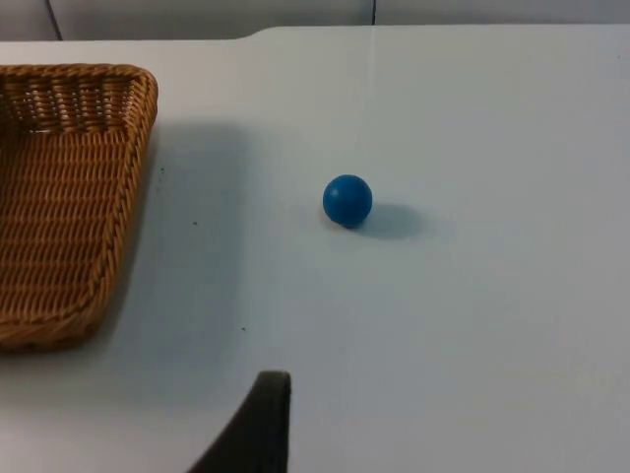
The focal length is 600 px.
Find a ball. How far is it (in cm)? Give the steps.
Position in the image: (347, 200)
Edge pixels: (335, 223), (358, 177)
Apparent span = sqrt((358 - 335)**2 + (223 - 177)**2) = 51 px
Real span ~ 4.3 cm
Distance = focal length * real span / apparent span = 600 * 4.3 / 51 = 50.6 cm
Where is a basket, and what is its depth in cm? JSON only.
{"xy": [69, 197], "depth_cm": 52.7}
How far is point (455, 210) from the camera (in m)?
0.530
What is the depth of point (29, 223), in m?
0.508
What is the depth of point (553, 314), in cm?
45.7
